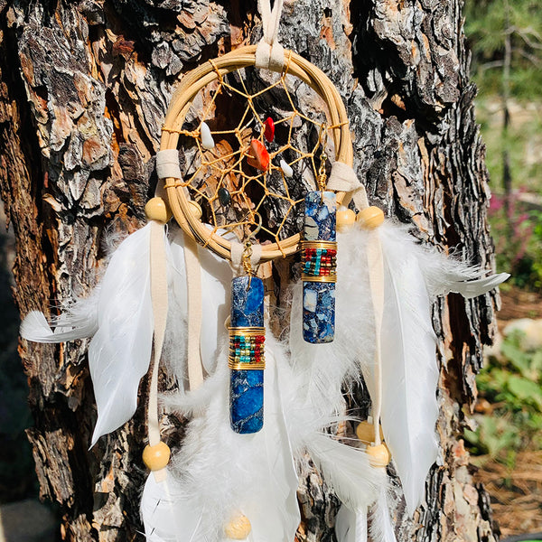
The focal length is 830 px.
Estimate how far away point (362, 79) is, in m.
0.285
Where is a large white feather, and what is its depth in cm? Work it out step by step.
Position in the image: (402, 339)
Endpoints: (391, 222), (413, 509)
Apparent span = √((413 − 391)² + (509 − 222)²) = 288 px
Real span ≈ 9.5 cm
Depth = focal length × real span ÷ apparent span = 830 × 9.5 ÷ 288 = 27.4 cm
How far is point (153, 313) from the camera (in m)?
0.264
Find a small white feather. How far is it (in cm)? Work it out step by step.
Position in the image: (121, 333)
Endpoints: (94, 443), (137, 230)
Apparent span = √((137 − 94)² + (443 − 230)²) = 217 px
Real span ≈ 6.9 cm
Depth = focal length × real span ÷ apparent span = 830 × 6.9 ÷ 217 = 26.4 cm
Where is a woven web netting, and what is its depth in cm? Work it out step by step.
Position in the image: (233, 153)
Endpoints: (242, 239), (266, 71)
Apparent span = √((266 − 242)² + (239 − 71)²) = 170 px
Real span ≈ 5.7 cm
Depth = focal length × real span ÷ apparent span = 830 × 5.7 ÷ 170 = 27.8 cm
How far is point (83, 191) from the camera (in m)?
0.276
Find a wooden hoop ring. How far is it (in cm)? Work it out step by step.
Position in the image: (182, 112)
Endpoints: (185, 233), (299, 56)
Apparent span = √((299 − 185)² + (233 − 56)²) = 211 px
Real span ≈ 6.6 cm
Depth = focal length × real span ÷ apparent span = 830 × 6.6 ÷ 211 = 26.0 cm
